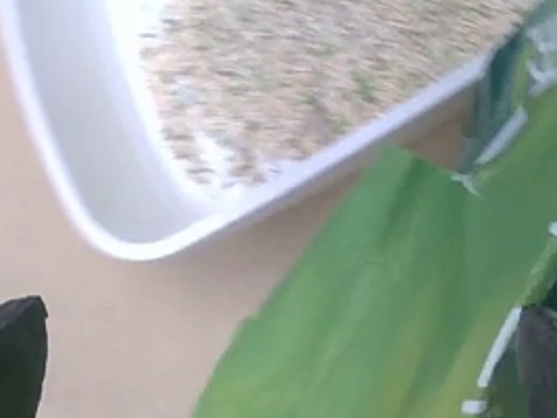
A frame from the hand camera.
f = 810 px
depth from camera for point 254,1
approx. 477 millimeters

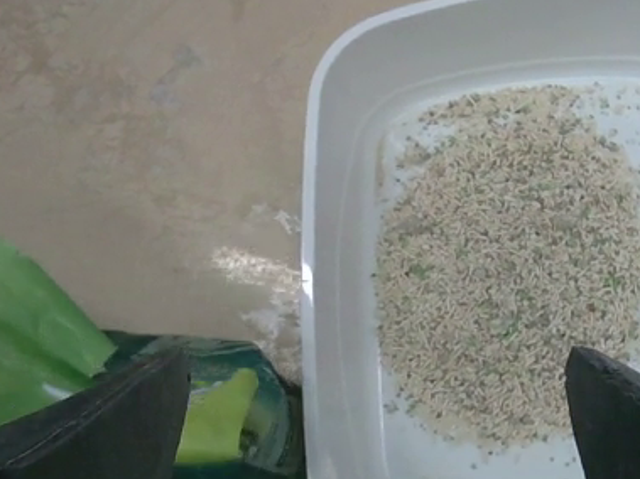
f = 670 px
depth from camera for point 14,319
approx. 310 millimeters

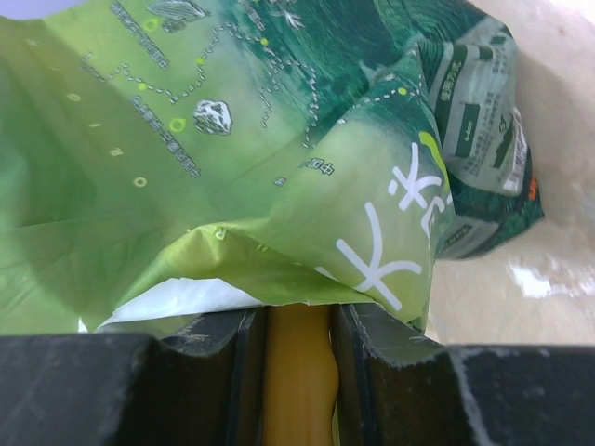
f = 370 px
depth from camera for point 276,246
approx. 96 millimeters

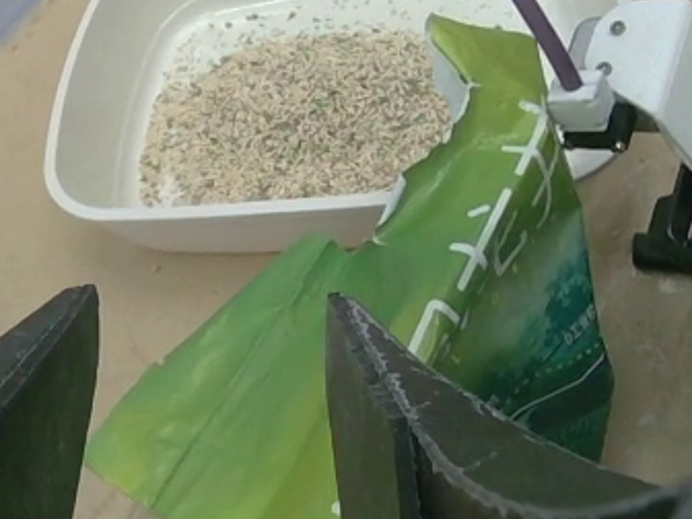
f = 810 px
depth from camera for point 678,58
approx. 290 millimeters

